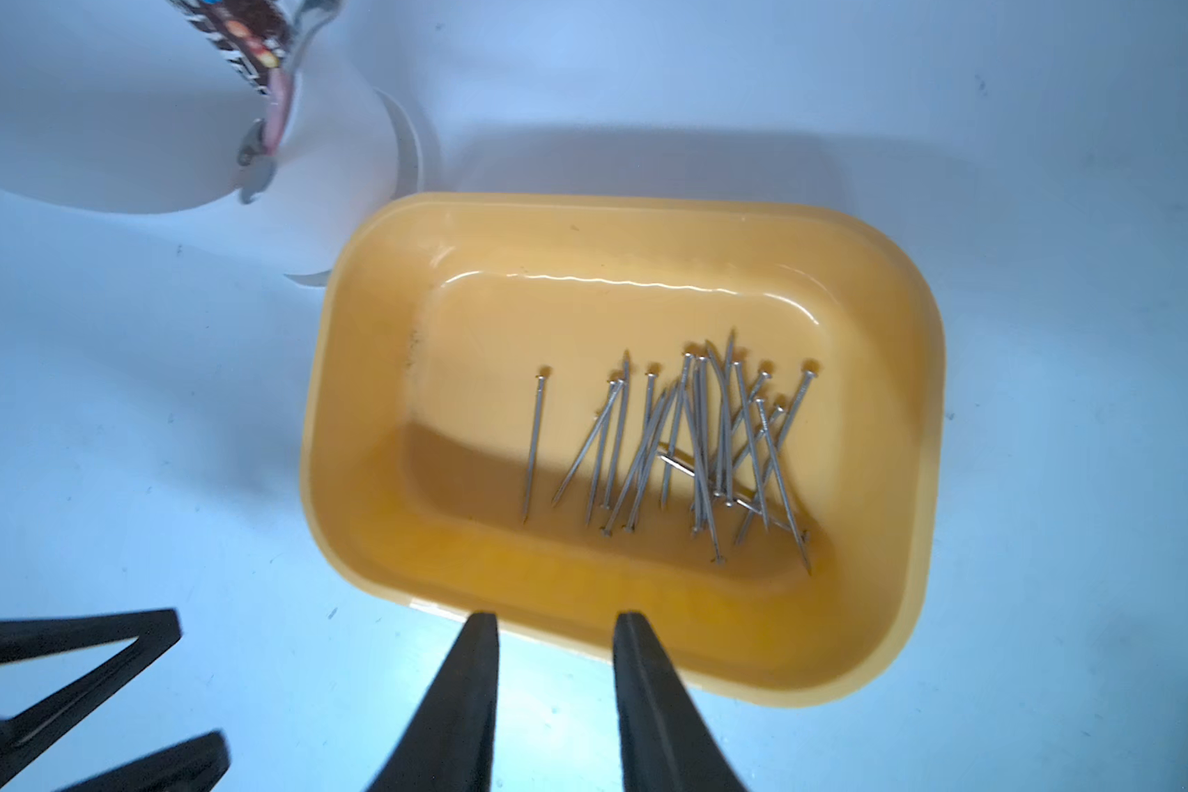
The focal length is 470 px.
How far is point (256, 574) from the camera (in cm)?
28.7
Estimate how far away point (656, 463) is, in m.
0.233
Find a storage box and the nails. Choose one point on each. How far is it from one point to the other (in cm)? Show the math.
Storage box: at (347, 361), depth ≈ 22.1 cm
Nails: at (672, 448), depth ≈ 22.9 cm
Offset across the image ≈ 16.0 cm
Depth offset = 22.9 − 22.1 = 0.8 cm
Distance = √(offset across the image² + depth offset²) = √(16.0² + 0.8²) = 16.0 cm
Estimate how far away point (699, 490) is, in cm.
22.3
